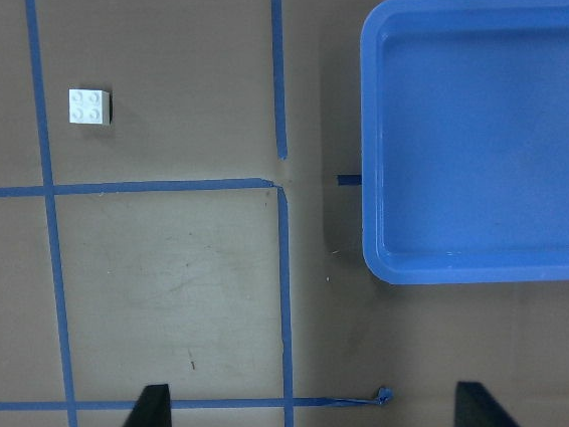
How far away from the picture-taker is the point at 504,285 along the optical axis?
48.4 centimetres

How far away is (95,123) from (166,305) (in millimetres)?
201

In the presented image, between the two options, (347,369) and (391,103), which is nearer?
(391,103)

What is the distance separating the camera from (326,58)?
1.508ft

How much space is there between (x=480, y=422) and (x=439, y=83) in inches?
15.43

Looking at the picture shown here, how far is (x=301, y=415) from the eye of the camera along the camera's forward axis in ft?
1.67

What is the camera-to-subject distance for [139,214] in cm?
48.3

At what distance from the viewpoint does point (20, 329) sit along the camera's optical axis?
1.645 feet

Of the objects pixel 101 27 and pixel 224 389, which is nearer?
pixel 101 27

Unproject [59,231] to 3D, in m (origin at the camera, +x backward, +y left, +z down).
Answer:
(-0.487, 0.236, 0.019)

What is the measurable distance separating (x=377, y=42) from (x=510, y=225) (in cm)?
22.6

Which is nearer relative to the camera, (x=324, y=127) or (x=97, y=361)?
(x=324, y=127)

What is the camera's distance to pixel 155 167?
47.7cm

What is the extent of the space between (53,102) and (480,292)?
0.48 m

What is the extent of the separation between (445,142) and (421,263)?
123 mm

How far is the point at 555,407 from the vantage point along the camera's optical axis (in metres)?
0.50

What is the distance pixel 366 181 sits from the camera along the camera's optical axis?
441 mm

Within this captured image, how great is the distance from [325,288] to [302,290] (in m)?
0.02

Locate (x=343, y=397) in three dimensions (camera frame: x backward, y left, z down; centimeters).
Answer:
(-50.4, -6.4, 20.0)

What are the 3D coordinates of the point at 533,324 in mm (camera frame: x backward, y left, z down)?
(-489, -260, 116)

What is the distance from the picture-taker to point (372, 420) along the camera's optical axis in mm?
507
